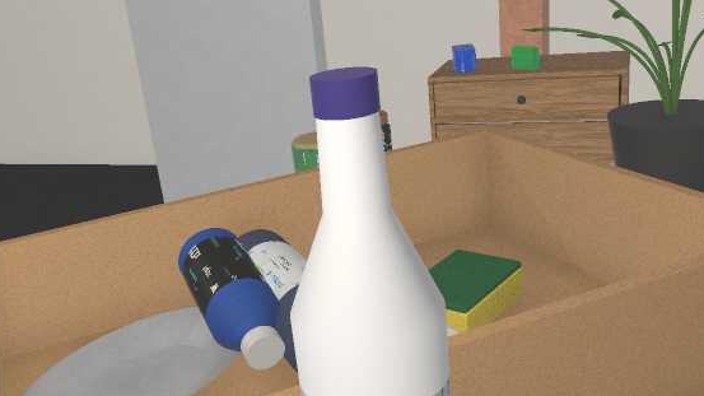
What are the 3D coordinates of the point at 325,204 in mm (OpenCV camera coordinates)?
(-12, 3, 345)

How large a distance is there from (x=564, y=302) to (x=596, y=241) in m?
0.293

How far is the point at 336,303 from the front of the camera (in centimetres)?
33.9

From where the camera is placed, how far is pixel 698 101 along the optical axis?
3.001 ft

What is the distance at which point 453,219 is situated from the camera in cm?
91.3

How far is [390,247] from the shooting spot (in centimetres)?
34.1

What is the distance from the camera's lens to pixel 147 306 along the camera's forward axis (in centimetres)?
77.4

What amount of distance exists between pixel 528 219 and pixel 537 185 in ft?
0.157

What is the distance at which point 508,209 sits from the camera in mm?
892

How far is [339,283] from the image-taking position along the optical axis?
339mm

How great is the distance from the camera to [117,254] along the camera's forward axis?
746 millimetres

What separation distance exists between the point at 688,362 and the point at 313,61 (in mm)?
1939

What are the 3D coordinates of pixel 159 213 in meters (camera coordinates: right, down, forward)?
(-0.196, 0.015, 0.754)

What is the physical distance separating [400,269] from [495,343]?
5.99 inches
